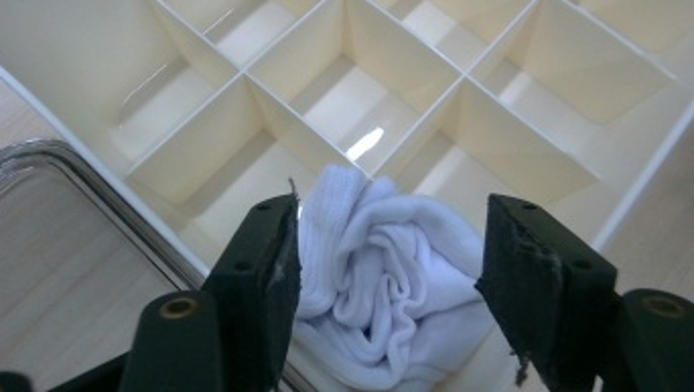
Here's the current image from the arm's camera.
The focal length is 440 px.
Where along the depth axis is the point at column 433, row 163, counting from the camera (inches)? 8.3 in
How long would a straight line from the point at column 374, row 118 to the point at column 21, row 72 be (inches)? 5.6 in
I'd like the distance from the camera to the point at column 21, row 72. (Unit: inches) 6.2 in
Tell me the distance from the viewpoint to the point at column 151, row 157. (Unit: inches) 6.3 in
